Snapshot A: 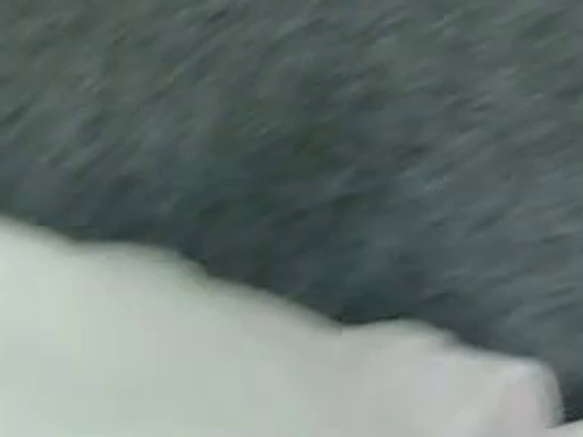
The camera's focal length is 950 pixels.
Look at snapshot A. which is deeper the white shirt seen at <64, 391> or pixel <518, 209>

pixel <518, 209>

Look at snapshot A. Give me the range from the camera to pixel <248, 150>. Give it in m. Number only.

0.266

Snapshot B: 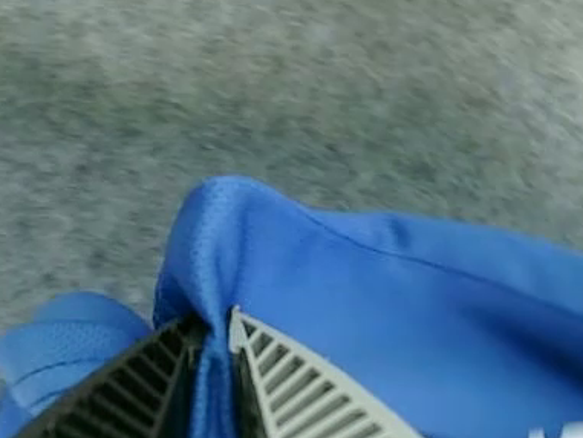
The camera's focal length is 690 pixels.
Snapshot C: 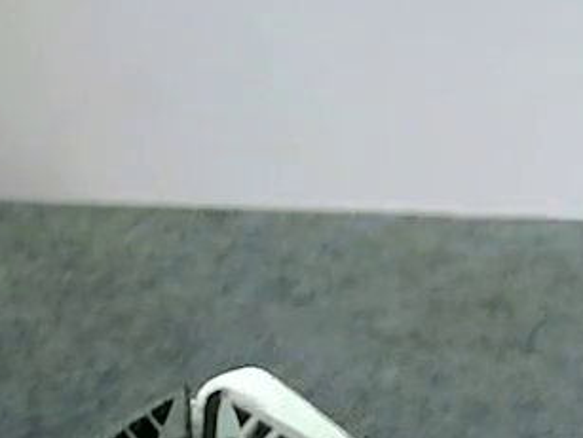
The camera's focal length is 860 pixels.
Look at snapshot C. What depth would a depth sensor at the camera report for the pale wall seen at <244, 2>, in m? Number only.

0.410

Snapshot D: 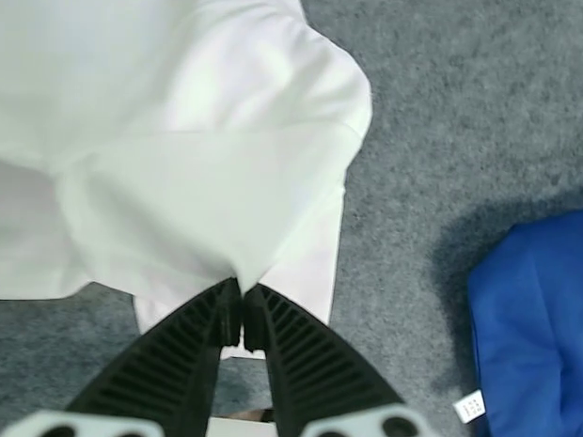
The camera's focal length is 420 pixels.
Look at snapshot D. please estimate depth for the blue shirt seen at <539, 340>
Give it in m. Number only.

0.232

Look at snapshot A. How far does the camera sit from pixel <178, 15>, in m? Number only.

0.303

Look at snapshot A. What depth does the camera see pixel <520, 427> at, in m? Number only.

0.156

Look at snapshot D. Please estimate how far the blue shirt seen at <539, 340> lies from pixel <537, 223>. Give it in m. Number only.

0.064

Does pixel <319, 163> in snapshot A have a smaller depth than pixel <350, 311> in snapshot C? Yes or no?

yes

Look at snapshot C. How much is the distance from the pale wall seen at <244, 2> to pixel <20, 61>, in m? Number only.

0.116

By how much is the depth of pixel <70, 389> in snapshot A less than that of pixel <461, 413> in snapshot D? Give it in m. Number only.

0.119

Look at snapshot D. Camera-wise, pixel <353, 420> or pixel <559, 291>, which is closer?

pixel <353, 420>

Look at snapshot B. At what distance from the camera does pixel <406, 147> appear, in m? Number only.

0.258

